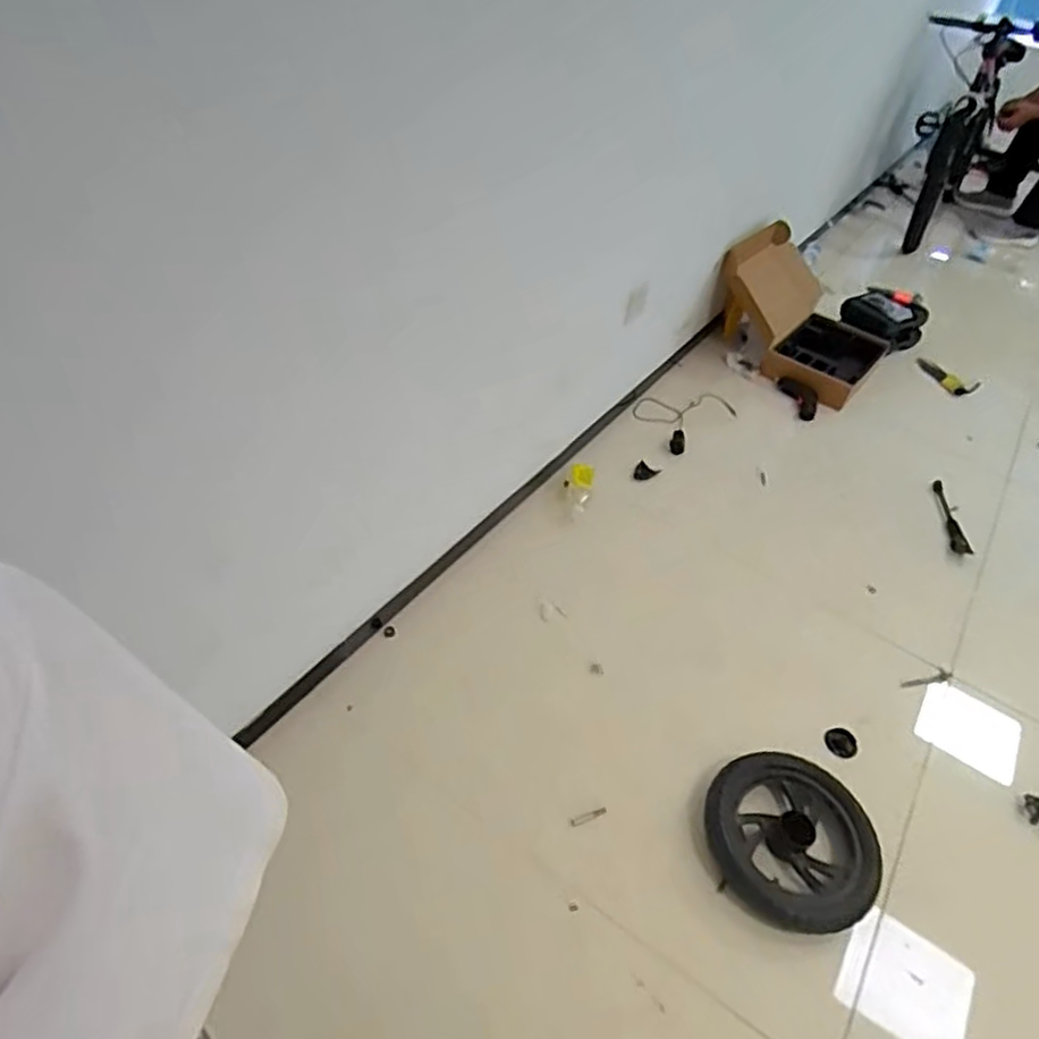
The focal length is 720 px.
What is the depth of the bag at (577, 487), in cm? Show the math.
Opposite edges: (586, 463), (573, 510)
Real size ~ 11.4 cm
Apparent size = sqrt((586 - 573)**2 + (510 - 463)**2) = 49 px
Depth = focal length * real size / apparent size = 720 * 11.4 / 49 = 167.5 cm
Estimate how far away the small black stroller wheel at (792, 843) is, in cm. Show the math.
Opposite edges: (792, 754), (793, 932)
Real size ~ 28.2 cm
Apparent size = sqrt((793 - 792)**2 + (932 - 754)**2) = 178 px
Depth = focal length * real size / apparent size = 720 * 28.2 / 178 = 114.1 cm
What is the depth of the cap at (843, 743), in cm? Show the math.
Opposite edges: (823, 742), (857, 742)
Real size ~ 6.1 cm
Apparent size = 857 - 823 = 34 px
Depth = focal length * real size / apparent size = 720 * 6.1 / 34 = 129.2 cm
